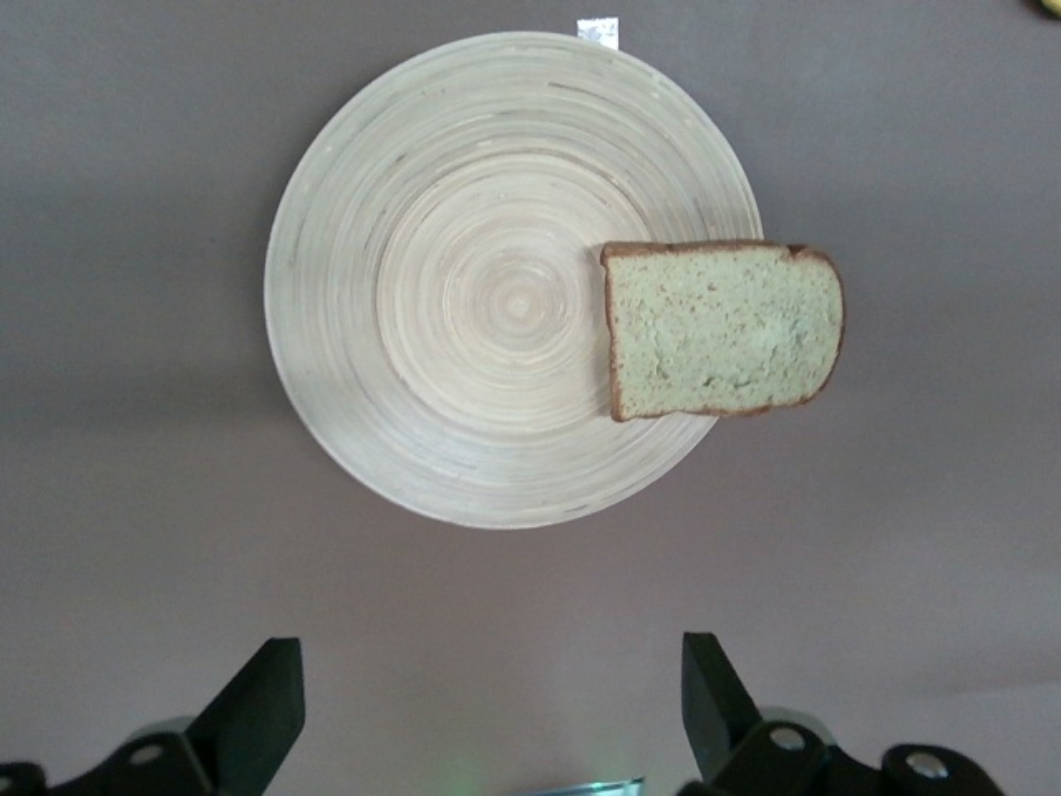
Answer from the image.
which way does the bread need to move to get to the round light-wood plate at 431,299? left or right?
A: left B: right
A
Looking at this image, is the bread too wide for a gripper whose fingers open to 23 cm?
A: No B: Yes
A
